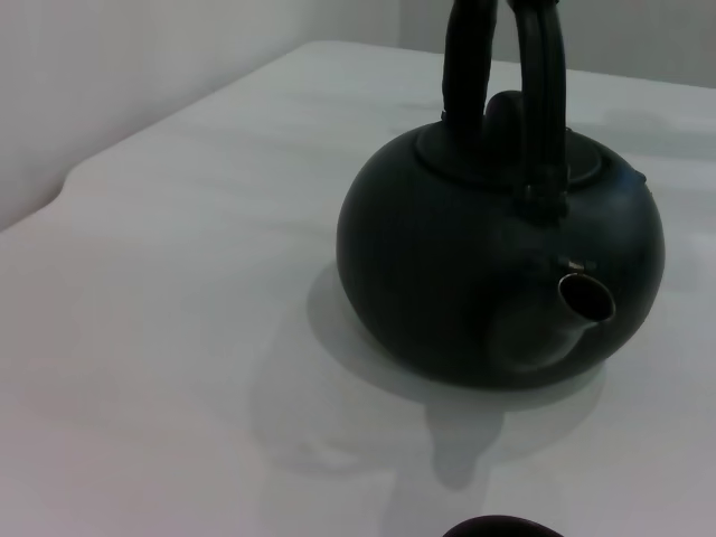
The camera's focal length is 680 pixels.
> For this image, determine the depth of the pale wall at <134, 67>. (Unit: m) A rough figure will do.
Somewhere near 0.50 meters.
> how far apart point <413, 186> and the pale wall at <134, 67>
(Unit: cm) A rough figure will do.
My estimate is 33 centimeters.
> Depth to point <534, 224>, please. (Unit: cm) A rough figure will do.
Close to 23 centimeters.
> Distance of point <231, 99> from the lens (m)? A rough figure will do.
Roughly 0.59 meters.
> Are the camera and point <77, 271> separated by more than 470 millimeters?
No
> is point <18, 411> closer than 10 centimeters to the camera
No
